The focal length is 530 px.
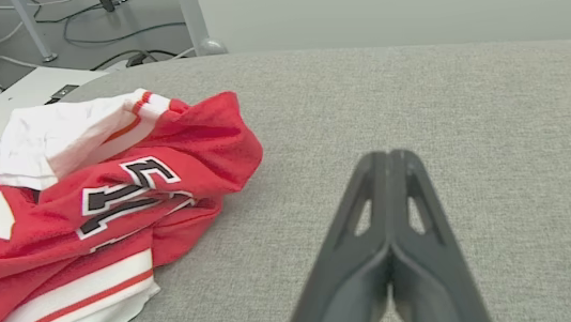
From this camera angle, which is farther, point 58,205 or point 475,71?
point 475,71

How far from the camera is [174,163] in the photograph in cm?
27.8

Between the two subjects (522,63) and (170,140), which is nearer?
(170,140)

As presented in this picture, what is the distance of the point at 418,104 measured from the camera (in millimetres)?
364

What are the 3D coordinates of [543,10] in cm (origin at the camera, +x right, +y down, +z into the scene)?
(32.1, -18.9, 60.3)

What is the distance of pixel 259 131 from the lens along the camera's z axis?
14.79 inches

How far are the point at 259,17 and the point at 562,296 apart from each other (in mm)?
587

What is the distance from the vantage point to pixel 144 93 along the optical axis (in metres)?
0.277

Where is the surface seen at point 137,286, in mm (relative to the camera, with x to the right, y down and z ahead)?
(-71, 60, 270)

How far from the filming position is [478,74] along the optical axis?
384 millimetres

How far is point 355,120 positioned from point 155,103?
14.2 cm

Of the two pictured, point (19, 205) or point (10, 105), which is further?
point (10, 105)

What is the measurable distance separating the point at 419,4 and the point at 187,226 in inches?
18.90

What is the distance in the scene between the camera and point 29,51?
1.439 metres

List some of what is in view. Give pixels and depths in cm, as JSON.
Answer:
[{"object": "garment", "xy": [27, 267], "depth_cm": 24.3}]

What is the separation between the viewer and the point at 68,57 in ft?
4.594

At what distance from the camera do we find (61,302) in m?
0.260

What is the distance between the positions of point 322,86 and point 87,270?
21.8cm
